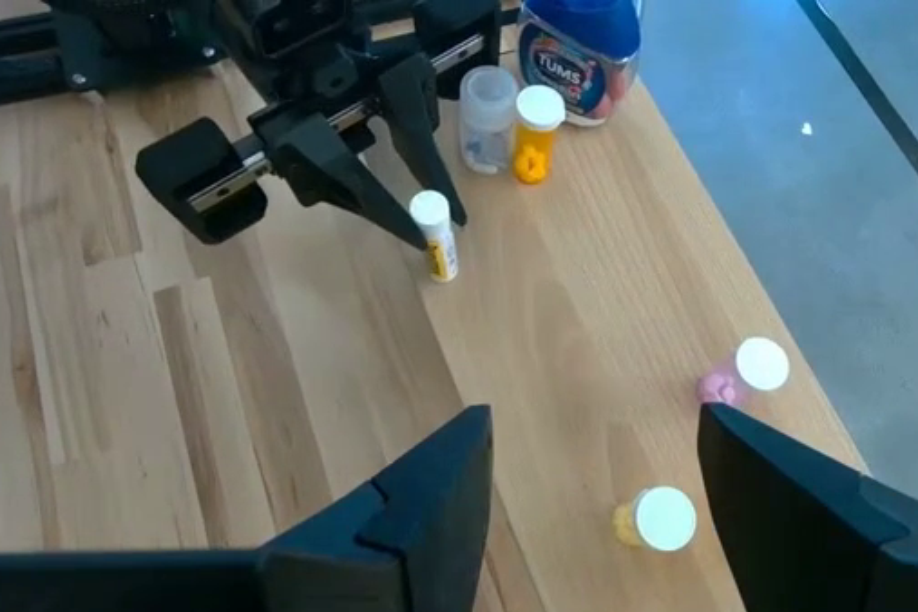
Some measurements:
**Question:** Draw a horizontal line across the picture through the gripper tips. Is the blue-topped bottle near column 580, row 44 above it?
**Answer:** Yes.

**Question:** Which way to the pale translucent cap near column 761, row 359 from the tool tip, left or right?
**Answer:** Right.

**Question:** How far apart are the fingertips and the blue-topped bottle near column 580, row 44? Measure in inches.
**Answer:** Roughly 11.1 inches.

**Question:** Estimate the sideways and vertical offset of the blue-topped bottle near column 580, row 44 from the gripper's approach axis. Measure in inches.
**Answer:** Right by 0.3 inches and up by 3.5 inches.

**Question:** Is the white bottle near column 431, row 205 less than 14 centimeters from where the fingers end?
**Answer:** No.

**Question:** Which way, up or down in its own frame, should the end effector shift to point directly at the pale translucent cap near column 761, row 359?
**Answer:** Down.

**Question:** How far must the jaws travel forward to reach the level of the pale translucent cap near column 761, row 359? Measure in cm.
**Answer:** Roughly 16.0 centimeters.

